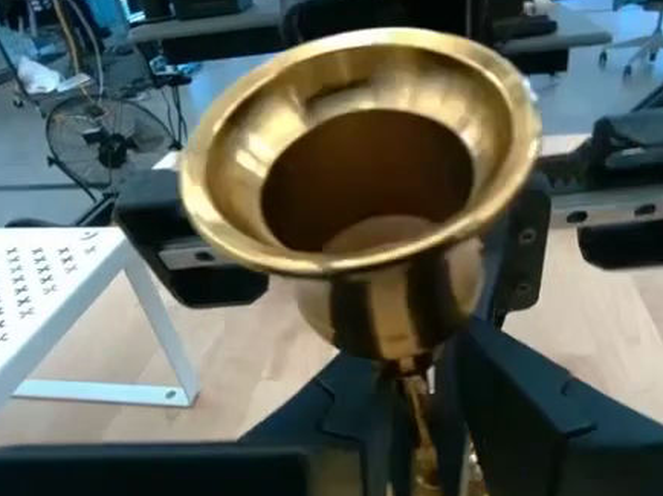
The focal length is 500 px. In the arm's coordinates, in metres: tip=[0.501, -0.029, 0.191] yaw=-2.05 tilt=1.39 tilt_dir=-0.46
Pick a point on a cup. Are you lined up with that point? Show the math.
Cup: pixel (358, 180)
Where the gripper would land if lowered straight down: (421, 332)
Gap right in the picture ≈ -0.010 m
Gap up in the picture ≈ -0.002 m
Picture right, in the arm's axes = (cos(yaw), sin(yaw)) = (cos(-2.05), sin(-2.05)) = (-0.461, -0.887)
Picture up, in the arm's axes = (-sin(yaw), cos(yaw)) = (0.887, -0.461)
Move = gap right * picture right + gap up * picture up = -0.010 * (-0.461, -0.887) + (-0.002) * (0.887, -0.461) = (0.003, 0.010) m
Goal = tip + move = (0.501, -0.029) + (0.003, 0.010) = (0.504, -0.019) m
Distance to move = sqrt(0.003^2 + 0.010^2) = 0.010 m
Lined up (within 0.02 m)? 0.010 < 0.02, so yes
